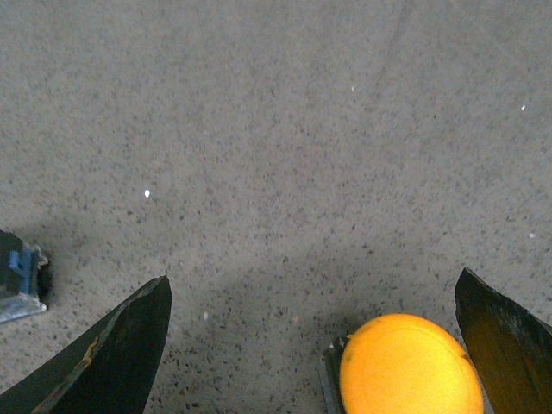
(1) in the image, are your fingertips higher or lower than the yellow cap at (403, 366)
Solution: higher
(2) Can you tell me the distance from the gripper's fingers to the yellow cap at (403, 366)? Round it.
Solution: 4 centimetres
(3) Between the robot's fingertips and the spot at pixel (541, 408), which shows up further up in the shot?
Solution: the robot's fingertips
